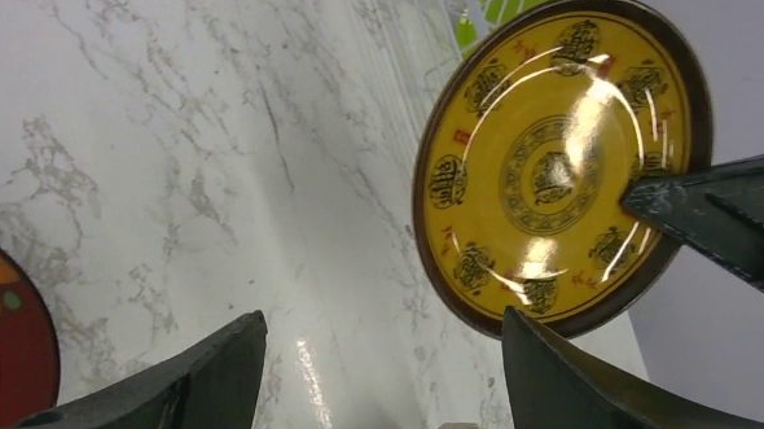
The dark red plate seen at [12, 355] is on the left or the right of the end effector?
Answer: Compared with the jaws, the dark red plate seen at [12, 355] is off to the left.
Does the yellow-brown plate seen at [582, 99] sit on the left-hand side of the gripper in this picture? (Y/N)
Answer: N.
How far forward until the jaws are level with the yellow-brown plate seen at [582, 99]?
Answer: Measured along the approach axis, the fingertips are short of the yellow-brown plate seen at [582, 99] by 114 mm.
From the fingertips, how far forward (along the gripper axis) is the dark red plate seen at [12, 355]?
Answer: For the fingertips to be even with the dark red plate seen at [12, 355], the arm must advance 31 mm.
